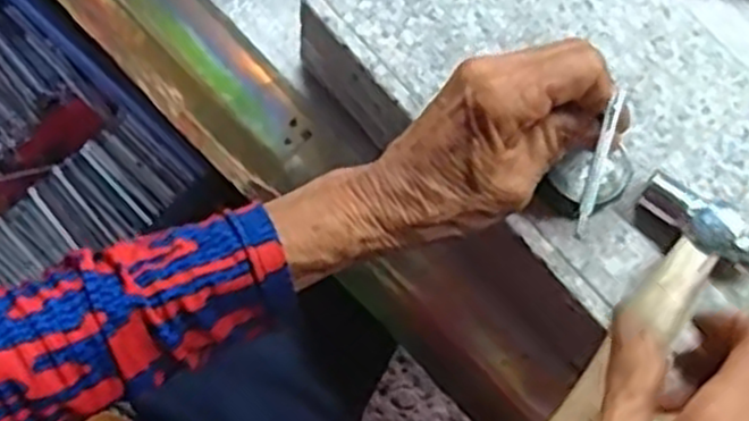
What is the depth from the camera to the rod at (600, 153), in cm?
32.6
